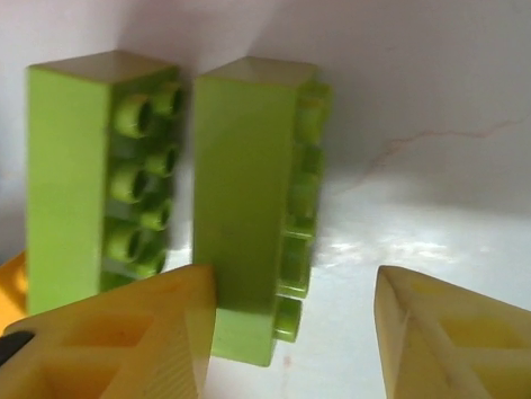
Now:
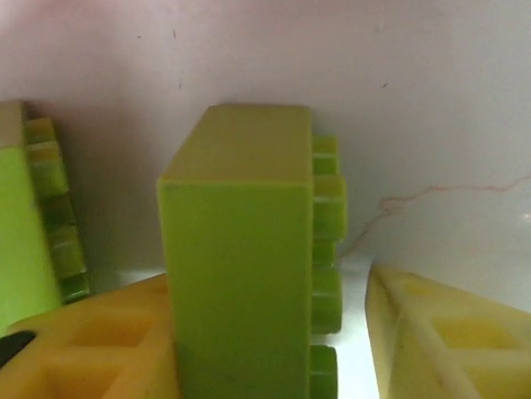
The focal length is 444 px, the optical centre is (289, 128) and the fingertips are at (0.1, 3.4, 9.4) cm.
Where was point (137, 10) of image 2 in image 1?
out of view
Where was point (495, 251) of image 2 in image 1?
[477, 186]
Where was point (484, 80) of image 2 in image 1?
[464, 48]
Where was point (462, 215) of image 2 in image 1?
[450, 155]
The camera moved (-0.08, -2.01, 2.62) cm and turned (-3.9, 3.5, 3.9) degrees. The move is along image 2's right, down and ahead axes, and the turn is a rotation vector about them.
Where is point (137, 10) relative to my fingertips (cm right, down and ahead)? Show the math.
Same point in image 1: out of view, so can't triangulate
Depth ≈ 8.1 cm
Right of the camera = (x − centre x) × depth / focal length = (137 − 289) × 8.1 / 444 = -2.8 cm
Down from the camera = (y − centre y) × depth / focal length = (10 − 128) × 8.1 / 444 = -2.2 cm
Offset = (right, down, depth) − fingertips = (-2.8, -2.2, 8.1) − (0.1, 3.4, 9.4) = (-2.9, -5.6, -1.3) cm
Would the fingertips close on that exact spot? no
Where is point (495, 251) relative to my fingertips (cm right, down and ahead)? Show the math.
Same point in image 1: (477, 186)
Lens distortion: small
Without the rotation = (477, 186) rotated by (3.9, -3.5, -3.9) degrees = (447, 143)
Shift in y = 143 − 251 = -108 px
Pixels from centre = 143 − 128 = 15 px
Depth = (focal length × move down − pixels from centre × move ahead) / shift = (444 × (-2.01) − 15 × 2.62) / (-108) = (-892.44 − 39.3) / (-108) = -931.74 / (-108) = 8.6 cm
Right of the camera = (x − centre x) × depth / focal length = (495 − 289) × 8.6 / 444 = 4.0 cm
Down from the camera = (y − centre y) × depth / focal length = (251 − 128) × 8.6 / 444 = 2.4 cm
Offset = (right, down, depth) − fingertips = (4.0, 2.4, 8.6) − (0.1, 3.4, 9.4) = (3.9, -1.0, -0.8) cm
Would the fingertips close on that exact spot? maybe
